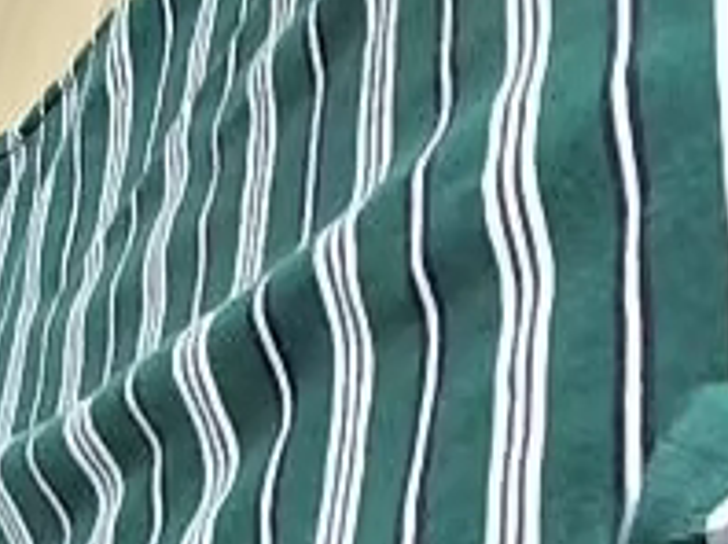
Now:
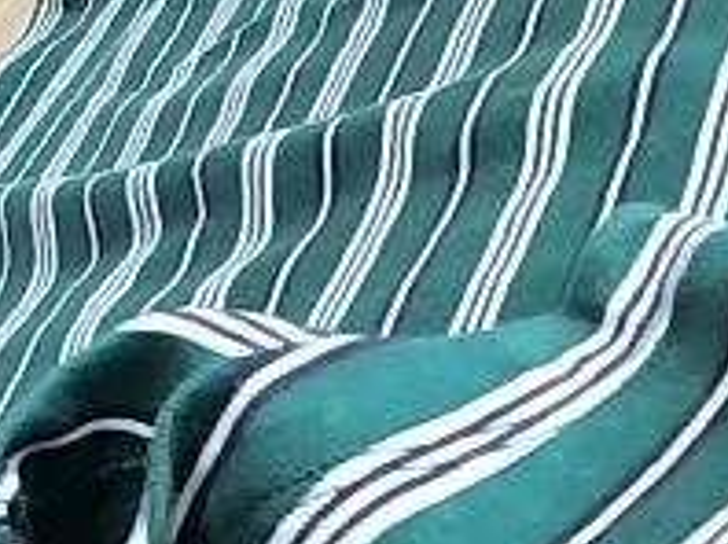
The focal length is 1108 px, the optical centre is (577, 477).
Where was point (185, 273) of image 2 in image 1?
[162, 529]
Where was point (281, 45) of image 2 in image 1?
[181, 197]
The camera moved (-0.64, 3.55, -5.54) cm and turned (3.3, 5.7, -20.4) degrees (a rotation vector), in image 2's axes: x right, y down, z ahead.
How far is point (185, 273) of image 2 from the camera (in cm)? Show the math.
Same point in image 1: (162, 529)
Lens distortion: small
Corrected for the turn = (162, 529) rotated by (-3.3, -5.7, 20.4) degrees = (30, 421)
Parallax in x = 30 - 185 = -155 px
Pixels from centre = 30 - 577 = -547 px
Depth = (focal length * move right - pixels from centre * move ahead) / parallax = (1108 * (-0.64) - (-547) * (-5.54)) / (-155) = (-709.12 - 3030.38) / (-155) = -3739.5 / (-155) = 24.1 cm
